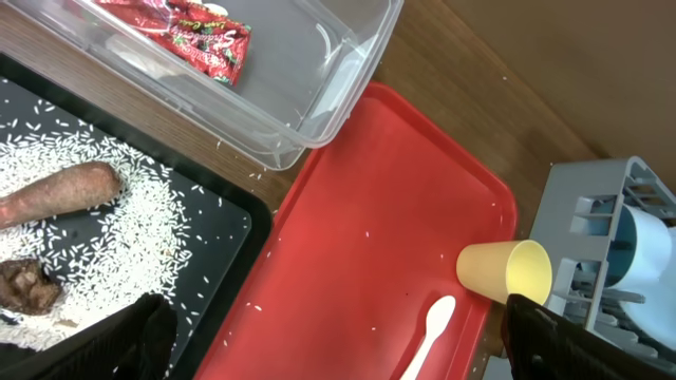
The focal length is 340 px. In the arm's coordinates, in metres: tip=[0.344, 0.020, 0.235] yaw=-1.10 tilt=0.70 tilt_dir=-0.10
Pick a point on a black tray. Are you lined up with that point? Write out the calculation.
Black tray: pixel (222, 260)
Going straight down, the gripper lands at: (225, 255)
Gap right in the picture ~ -0.002 m
Gap up in the picture ~ -0.004 m
Picture right, in the arm's axes = (cos(yaw), sin(yaw)) = (cos(-1.10), sin(-1.10)) = (0.454, -0.891)
Picture up, in the arm's axes = (-sin(yaw), cos(yaw)) = (0.891, 0.454)
Move = gap right * picture right + gap up * picture up = -0.002 * (0.454, -0.891) + (-0.004) * (0.891, 0.454) = (-0.004, 0.000) m
Target = tip + move = (0.344, 0.020) + (-0.004, 0.000) = (0.340, 0.020) m
Length of the move = sqrt((-0.004)**2 + 0.000**2) = 0.004 m
Lined up (within 0.02 m)? 0.004 < 0.02, so yes
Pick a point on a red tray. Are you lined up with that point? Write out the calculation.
Red tray: pixel (395, 200)
Going straight down, the gripper lands at: (225, 255)
Gap right in the picture ~ 0.187 m
Gap up in the picture ~ 0.059 m
Picture right, in the arm's axes = (cos(yaw), sin(yaw)) = (cos(-1.10), sin(-1.10)) = (0.454, -0.891)
Picture up, in the arm's axes = (-sin(yaw), cos(yaw)) = (0.891, 0.454)
Move = gap right * picture right + gap up * picture up = 0.187 * (0.454, -0.891) + 0.059 * (0.891, 0.454) = (0.137, -0.140) m
Target = tip + move = (0.344, 0.020) + (0.137, -0.140) = (0.481, -0.120) m
Length of the move = sqrt(0.137**2 + (-0.140)**2) = 0.196 m
Lined up (within 0.02 m)? 0.196 >= 0.02, so no
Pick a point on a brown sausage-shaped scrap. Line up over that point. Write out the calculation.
Brown sausage-shaped scrap: pixel (86, 185)
Going straight down, the gripper lands at: (225, 255)
Gap right in the picture ~ -0.105 m
Gap up in the picture ~ 0.054 m
Picture right, in the arm's axes = (cos(yaw), sin(yaw)) = (cos(-1.10), sin(-1.10)) = (0.454, -0.891)
Picture up, in the arm's axes = (-sin(yaw), cos(yaw)) = (0.891, 0.454)
Move = gap right * picture right + gap up * picture up = -0.105 * (0.454, -0.891) + 0.054 * (0.891, 0.454) = (0.000, 0.118) m
Target = tip + move = (0.344, 0.020) + (0.000, 0.118) = (0.344, 0.138) m
Length of the move = sqrt(0.000**2 + 0.118**2) = 0.118 m
Lined up already (within 0.02 m)? 0.118 >= 0.02, so no
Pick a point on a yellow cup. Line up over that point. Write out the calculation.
Yellow cup: pixel (503, 268)
Going straight down, the gripper lands at: (225, 255)
Gap right in the picture ~ 0.272 m
Gap up in the picture ~ -0.015 m
Picture right, in the arm's axes = (cos(yaw), sin(yaw)) = (cos(-1.10), sin(-1.10)) = (0.454, -0.891)
Picture up, in the arm's axes = (-sin(yaw), cos(yaw)) = (0.891, 0.454)
Move = gap right * picture right + gap up * picture up = 0.272 * (0.454, -0.891) + (-0.015) * (0.891, 0.454) = (0.110, -0.249) m
Target = tip + move = (0.344, 0.020) + (0.110, -0.249) = (0.454, -0.229) m
Length of the move = sqrt(0.110**2 + (-0.249)**2) = 0.272 m
Lined up already (within 0.02 m)? 0.272 >= 0.02, so no
